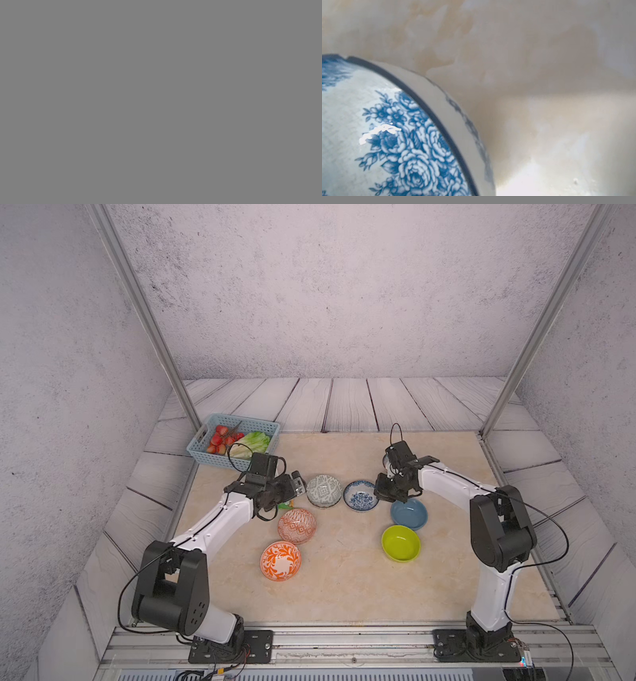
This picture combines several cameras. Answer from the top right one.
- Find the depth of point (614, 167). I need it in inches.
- The depth is 5.1 inches.
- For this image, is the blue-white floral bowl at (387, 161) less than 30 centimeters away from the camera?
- yes
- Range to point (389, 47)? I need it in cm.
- Around 16.2 centimeters.
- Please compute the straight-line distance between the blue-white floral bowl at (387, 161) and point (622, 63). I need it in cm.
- I'd say 12.0 centimeters.
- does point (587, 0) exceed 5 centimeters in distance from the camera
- yes
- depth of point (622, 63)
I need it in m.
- The camera is 0.115 meters from point (622, 63).
